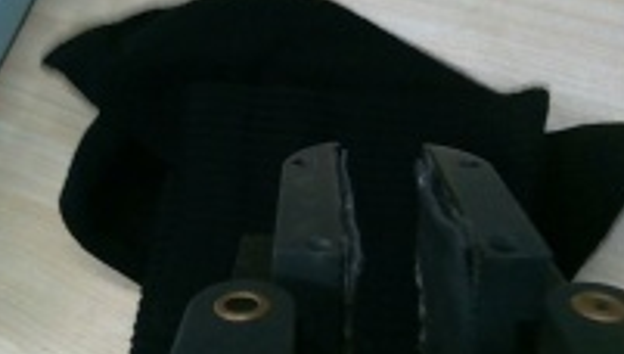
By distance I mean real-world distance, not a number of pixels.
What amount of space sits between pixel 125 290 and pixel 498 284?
0.525ft

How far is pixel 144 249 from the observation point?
20.2 cm

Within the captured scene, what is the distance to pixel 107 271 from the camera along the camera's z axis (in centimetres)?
21.6

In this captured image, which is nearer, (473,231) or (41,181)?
(473,231)

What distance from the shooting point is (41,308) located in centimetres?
21.8

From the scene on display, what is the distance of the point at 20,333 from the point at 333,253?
17.4 centimetres

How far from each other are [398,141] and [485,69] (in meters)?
0.043

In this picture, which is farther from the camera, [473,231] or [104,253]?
[104,253]

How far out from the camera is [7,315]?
22.0 cm

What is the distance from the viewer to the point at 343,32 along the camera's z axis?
20.8cm

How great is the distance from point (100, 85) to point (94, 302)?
0.069m

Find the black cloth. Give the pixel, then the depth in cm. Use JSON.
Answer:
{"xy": [256, 82], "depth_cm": 19.5}

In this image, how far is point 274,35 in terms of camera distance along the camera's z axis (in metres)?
0.203

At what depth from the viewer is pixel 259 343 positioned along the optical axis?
0.219ft

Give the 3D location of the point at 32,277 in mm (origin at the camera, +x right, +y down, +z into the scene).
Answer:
(-91, 33, 221)

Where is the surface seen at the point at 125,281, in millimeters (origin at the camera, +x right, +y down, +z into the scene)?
(-58, 33, 214)

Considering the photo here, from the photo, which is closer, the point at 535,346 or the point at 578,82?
the point at 535,346

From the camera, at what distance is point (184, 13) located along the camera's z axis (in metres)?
0.207
